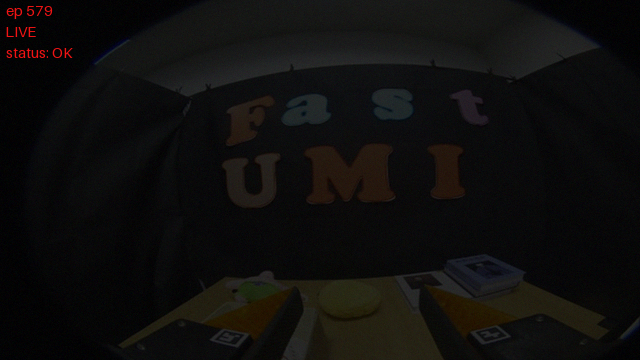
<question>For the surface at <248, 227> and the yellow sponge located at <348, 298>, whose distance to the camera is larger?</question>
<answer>surface at <248, 227></answer>
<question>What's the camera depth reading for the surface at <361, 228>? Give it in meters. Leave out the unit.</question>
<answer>0.905</answer>
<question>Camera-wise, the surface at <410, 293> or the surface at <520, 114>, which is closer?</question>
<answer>surface at <410, 293></answer>
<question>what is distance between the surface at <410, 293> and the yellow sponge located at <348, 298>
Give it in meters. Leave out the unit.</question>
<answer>0.233</answer>
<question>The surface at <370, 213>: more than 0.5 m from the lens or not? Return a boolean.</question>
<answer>true</answer>
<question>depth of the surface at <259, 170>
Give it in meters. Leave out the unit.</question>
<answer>1.021</answer>
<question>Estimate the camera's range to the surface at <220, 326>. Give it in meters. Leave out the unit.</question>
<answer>0.089</answer>
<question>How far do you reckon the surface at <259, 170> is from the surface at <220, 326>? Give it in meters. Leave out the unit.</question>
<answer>0.968</answer>
